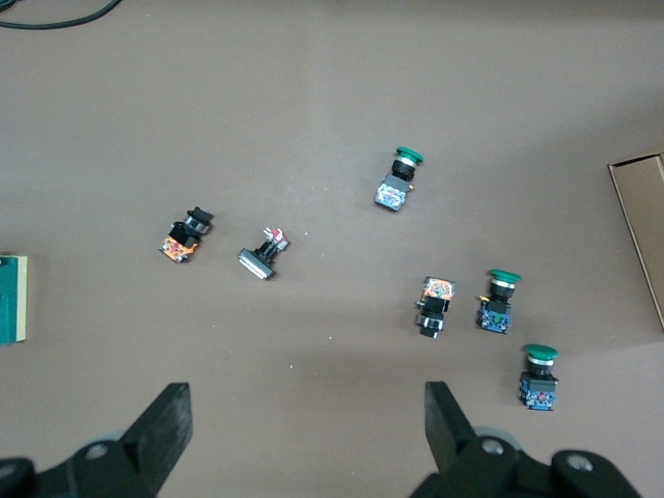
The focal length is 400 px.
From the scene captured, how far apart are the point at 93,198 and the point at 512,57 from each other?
60.4 centimetres

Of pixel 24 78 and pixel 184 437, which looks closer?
pixel 184 437

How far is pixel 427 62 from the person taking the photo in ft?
1.750

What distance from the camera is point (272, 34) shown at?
54.6 centimetres

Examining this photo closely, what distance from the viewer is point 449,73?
0.532 m

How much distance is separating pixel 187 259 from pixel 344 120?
0.289m

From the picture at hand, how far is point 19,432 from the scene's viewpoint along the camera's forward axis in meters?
0.577

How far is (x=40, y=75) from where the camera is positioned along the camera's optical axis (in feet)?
1.859

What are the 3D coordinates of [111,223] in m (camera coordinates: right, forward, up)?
(-0.315, 0.563, 0.038)

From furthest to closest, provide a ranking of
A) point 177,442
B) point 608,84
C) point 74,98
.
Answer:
point 74,98
point 608,84
point 177,442

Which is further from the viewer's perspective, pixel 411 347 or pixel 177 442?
pixel 411 347

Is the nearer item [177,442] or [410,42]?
[177,442]

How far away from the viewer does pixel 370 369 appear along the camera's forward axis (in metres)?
0.545

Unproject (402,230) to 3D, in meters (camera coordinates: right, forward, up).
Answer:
(0.090, 0.539, 0.026)

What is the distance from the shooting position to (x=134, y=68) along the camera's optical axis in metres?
0.558

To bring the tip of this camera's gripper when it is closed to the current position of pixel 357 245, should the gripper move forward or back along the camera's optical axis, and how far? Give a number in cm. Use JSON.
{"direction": "forward", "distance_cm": 37.9}

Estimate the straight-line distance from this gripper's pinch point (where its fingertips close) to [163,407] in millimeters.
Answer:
57

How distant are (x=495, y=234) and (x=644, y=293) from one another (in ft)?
0.683

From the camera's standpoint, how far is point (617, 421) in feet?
1.725

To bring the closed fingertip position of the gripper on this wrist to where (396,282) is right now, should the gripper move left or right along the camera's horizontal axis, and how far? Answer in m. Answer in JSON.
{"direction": "right", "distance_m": 0.094}

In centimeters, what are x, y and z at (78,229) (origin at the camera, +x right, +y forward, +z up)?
(-36.4, 56.6, 2.9)

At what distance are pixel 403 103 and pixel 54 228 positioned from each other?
1.705 ft

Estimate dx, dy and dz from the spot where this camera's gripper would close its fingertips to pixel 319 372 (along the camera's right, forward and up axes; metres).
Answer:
(-0.011, 0.385, -0.108)

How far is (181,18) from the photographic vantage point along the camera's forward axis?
554 millimetres

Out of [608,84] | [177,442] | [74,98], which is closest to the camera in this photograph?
[177,442]

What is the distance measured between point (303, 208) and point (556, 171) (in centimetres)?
33.9

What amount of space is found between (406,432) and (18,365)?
0.561 meters
